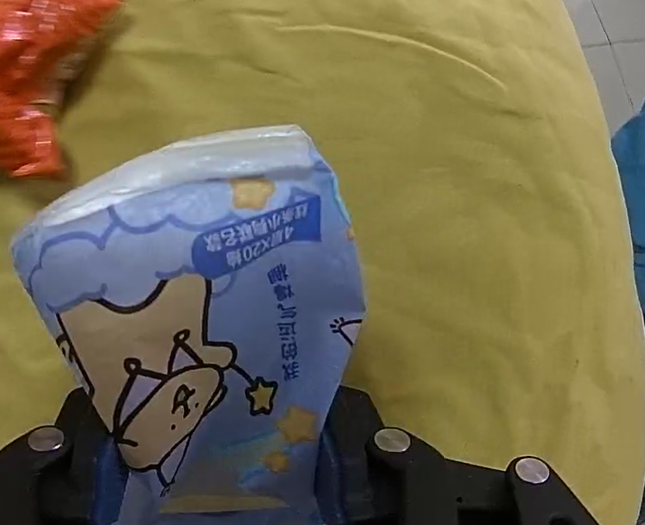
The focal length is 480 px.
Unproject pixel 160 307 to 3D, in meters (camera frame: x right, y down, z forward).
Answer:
(-0.024, 0.007, 0.069)

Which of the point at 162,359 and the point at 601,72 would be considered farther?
the point at 601,72

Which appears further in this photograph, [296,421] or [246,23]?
[246,23]

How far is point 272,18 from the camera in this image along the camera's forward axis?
0.151 metres

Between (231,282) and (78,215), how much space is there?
25 mm

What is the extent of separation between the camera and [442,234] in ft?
0.512

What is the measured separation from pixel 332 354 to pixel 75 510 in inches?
1.98

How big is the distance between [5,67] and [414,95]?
13.6cm

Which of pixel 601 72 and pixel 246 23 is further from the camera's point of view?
pixel 601 72

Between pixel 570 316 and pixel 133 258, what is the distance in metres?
0.154

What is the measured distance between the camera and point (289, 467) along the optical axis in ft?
0.283

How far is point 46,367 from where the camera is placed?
0.159 meters

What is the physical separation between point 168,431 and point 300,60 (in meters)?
0.125

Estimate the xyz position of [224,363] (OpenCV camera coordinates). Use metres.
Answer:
(-0.015, 0.017, 0.076)

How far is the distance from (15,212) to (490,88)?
0.598ft

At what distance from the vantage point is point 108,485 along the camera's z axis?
6.9 centimetres

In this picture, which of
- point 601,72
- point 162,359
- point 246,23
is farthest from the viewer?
point 601,72

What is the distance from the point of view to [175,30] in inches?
5.95

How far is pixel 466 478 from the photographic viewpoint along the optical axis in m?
0.077

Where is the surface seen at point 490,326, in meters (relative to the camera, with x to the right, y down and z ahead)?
(0.059, 0.022, 0.158)

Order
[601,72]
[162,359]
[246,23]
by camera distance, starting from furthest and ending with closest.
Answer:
[601,72]
[246,23]
[162,359]

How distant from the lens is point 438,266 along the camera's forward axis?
6.17 inches

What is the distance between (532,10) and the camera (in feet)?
0.513
